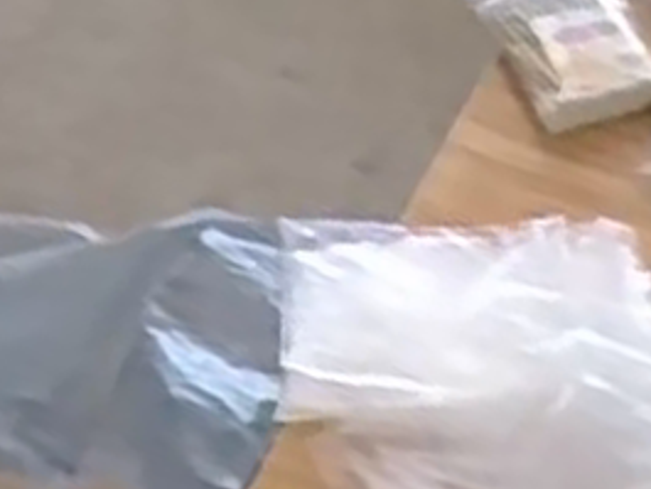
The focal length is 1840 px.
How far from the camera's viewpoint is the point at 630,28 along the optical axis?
69.7cm

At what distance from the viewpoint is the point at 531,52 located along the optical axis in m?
0.69

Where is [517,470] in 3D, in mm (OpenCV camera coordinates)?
(59, 70, 564)

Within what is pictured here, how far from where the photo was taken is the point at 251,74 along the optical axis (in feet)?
4.83

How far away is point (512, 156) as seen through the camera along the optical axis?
676 millimetres

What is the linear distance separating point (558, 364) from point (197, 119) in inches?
36.58

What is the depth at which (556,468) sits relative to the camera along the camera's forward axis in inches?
22.08

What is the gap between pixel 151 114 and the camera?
1.49 meters

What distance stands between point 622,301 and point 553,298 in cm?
2.5

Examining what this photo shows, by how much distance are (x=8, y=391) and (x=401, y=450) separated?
606 millimetres

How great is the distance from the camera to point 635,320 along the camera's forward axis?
596mm

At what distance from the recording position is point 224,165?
1.47 meters

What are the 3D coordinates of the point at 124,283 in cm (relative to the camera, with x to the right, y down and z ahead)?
(-11.7, 2.3, 107.8)

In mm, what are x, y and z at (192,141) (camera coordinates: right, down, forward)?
(-105, -82, 1475)

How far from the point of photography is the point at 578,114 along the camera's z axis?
26.59 inches

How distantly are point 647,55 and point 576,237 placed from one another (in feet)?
0.35
